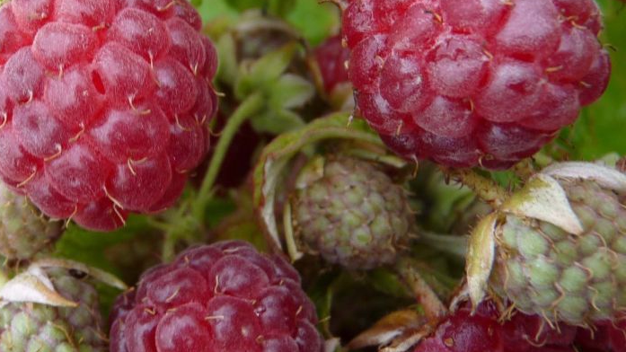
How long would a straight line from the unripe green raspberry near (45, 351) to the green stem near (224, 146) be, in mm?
approx. 24 mm
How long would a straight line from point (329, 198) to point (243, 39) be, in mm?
approx. 26 mm
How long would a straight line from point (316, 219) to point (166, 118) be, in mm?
approx. 18 mm
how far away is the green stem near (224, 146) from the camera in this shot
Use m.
approx. 0.124 m
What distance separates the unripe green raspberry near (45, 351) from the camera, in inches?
approx. 4.4 in
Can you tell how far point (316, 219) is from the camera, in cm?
approx. 11.3 cm
